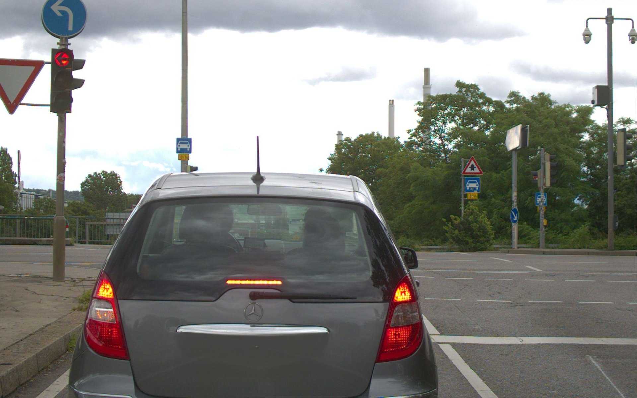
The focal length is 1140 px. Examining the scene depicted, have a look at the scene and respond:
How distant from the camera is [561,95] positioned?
199ft

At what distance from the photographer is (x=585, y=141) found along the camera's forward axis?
5485 cm

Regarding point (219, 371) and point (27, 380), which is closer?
point (219, 371)

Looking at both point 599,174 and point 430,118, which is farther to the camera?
point 430,118

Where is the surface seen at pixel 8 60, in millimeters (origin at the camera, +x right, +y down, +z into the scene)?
(-4078, -1772, 15041)

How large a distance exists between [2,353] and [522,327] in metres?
6.10

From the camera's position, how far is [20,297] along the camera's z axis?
13339 mm

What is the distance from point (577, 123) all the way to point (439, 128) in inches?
741

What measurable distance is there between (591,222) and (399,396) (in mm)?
48656

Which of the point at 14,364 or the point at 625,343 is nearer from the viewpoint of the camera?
the point at 14,364

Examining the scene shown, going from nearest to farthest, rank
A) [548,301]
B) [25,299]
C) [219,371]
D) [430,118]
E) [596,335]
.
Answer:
[219,371] → [596,335] → [25,299] → [548,301] → [430,118]

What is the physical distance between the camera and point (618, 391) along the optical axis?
28.2ft

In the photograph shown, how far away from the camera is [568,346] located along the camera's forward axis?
11076mm

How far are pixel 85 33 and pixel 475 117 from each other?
58.2m

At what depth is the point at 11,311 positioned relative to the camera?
463 inches

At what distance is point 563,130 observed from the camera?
5380 centimetres

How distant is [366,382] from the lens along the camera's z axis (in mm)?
5071

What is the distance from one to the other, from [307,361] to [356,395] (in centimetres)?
28

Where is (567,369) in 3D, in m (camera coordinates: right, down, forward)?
(2.13, 1.47, 9.65)

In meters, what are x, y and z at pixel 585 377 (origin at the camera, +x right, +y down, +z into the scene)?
(2.20, 1.49, 9.31)

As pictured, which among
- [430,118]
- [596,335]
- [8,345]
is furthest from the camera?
[430,118]

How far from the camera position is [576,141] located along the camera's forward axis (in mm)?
53165

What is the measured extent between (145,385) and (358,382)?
3.12 feet
